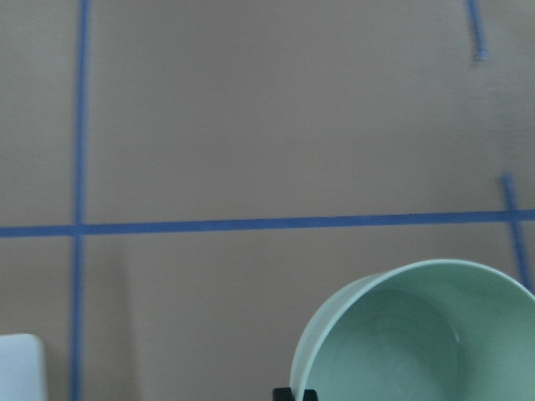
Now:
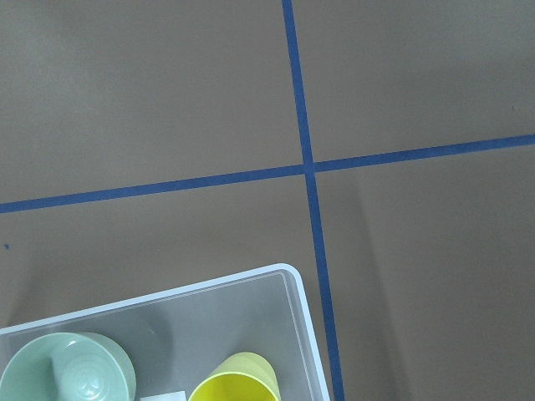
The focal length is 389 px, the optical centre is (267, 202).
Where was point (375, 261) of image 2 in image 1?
[130, 337]
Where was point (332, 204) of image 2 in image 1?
[96, 270]
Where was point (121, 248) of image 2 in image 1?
out of view
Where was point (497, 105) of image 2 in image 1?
[280, 184]
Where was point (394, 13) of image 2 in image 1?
[192, 82]
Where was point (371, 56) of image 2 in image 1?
[162, 122]
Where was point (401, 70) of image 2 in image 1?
[190, 139]
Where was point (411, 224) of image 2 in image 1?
[174, 300]
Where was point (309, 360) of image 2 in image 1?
out of view
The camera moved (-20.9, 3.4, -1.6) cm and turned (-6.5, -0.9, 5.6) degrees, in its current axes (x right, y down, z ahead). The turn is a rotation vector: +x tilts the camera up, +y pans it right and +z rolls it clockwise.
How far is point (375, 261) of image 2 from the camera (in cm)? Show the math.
Same point in image 1: (130, 337)
Lens distortion: small
Corrected for the turn = (130, 337) rotated by (6.5, 0.9, -5.6) degrees = (152, 301)
Shift in x = 152 - 375 = -223 px
Pixels from centre = 152 - 267 = -115 px
Depth = (focal length × move right - pixels from centre × move ahead) / shift = (389 × (-20.9) - (-115) × (-1.6)) / (-223) = (-8130.1 - 184) / (-223) = -8314.1 / (-223) = 37.3 cm
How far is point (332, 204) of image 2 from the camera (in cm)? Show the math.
Same point in image 1: (96, 270)
Lens distortion: small
Corrected for the turn = (96, 270) rotated by (6.5, 0.9, -5.6) degrees = (111, 241)
Shift in x = 111 - 332 = -221 px
Pixels from centre = 111 - 267 = -156 px
Depth = (focal length × move right - pixels from centre × move ahead) / shift = (389 × (-20.9) - (-156) × (-1.6)) / (-221) = (-8130.1 - 249.6) / (-221) = -8379.7 / (-221) = 37.9 cm
